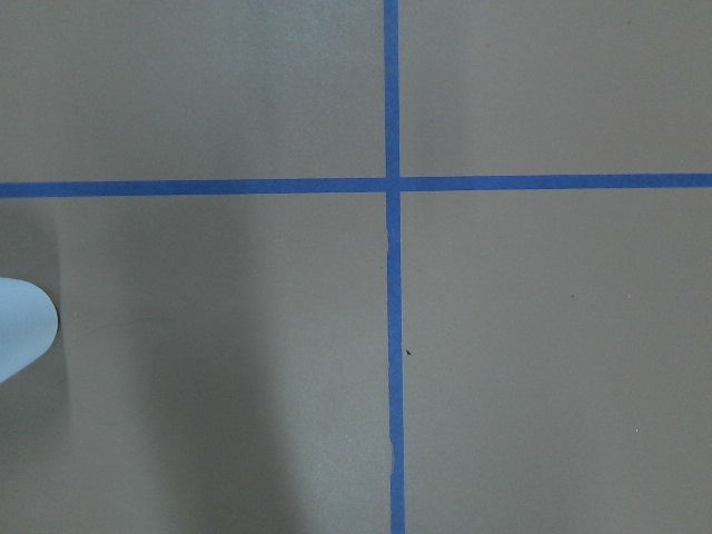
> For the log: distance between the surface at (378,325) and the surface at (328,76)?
179 millimeters
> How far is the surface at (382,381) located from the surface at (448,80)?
219 millimeters
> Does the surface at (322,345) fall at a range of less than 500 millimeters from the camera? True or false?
true
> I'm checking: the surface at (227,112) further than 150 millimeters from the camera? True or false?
true
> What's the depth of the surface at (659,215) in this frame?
376 millimeters
